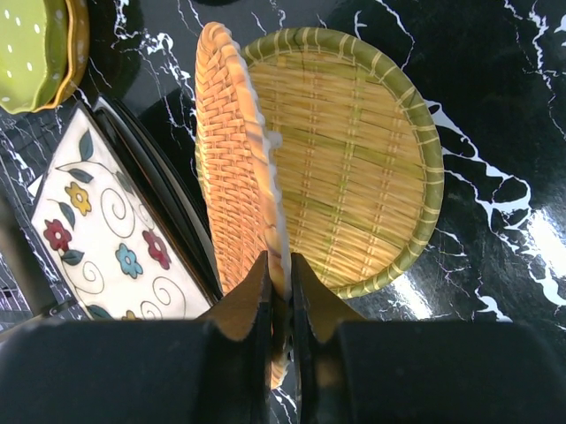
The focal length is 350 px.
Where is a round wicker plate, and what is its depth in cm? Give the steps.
Location: (360, 170)
Opposite edges: (323, 29), (388, 283)
Apparent span = √((388 - 323)² + (283 - 29)²) = 262 px
Actual span ≈ 15.4 cm
Distance = focal length × actual span / apparent span = 350 × 15.4 / 262 = 20.6 cm
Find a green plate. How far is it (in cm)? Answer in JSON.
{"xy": [32, 24], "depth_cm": 30.9}
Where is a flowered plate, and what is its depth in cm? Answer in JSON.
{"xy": [117, 261], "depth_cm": 33.4}
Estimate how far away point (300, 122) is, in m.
0.227
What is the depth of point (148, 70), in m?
0.296
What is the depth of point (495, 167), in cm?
18.9
